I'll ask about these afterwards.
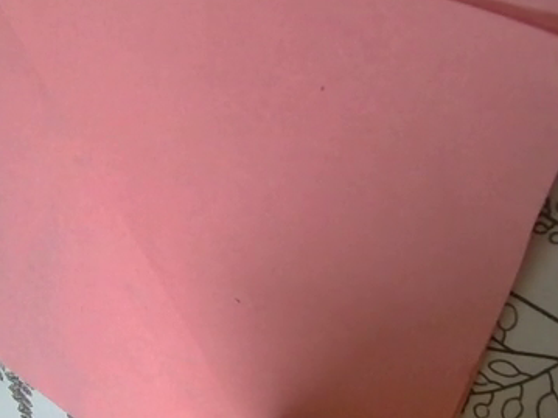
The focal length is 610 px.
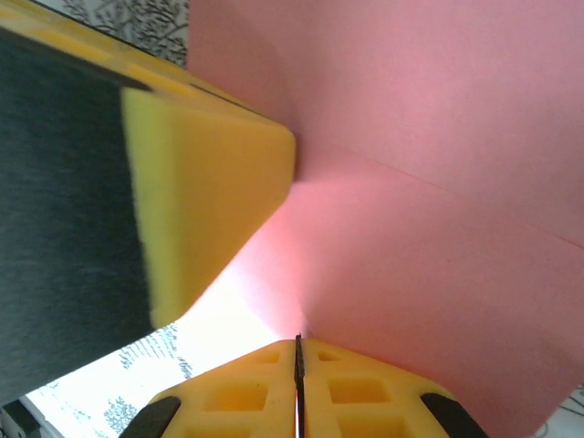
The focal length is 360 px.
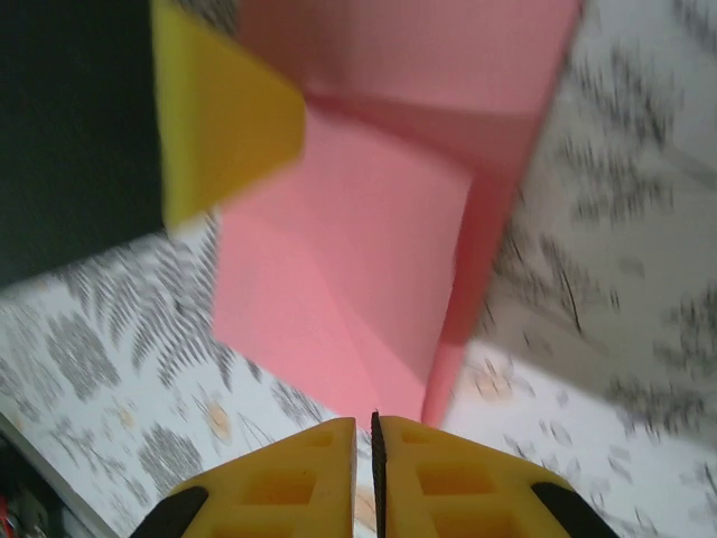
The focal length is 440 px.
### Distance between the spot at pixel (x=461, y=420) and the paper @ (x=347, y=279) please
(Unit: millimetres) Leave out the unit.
51

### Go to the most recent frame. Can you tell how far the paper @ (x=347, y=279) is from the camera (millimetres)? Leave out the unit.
131

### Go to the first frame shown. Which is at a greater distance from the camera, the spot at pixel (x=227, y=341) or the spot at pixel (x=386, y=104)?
spot at pixel (x=227, y=341)

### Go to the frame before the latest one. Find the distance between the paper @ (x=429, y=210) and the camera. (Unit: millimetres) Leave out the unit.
66

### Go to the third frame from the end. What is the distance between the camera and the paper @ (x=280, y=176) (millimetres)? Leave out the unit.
75

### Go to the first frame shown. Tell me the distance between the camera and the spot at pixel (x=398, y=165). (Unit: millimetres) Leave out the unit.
66

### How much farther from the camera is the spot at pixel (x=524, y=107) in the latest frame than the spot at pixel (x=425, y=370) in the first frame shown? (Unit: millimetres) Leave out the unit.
23

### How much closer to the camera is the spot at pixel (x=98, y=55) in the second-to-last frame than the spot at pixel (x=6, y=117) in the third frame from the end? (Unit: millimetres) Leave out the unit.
60

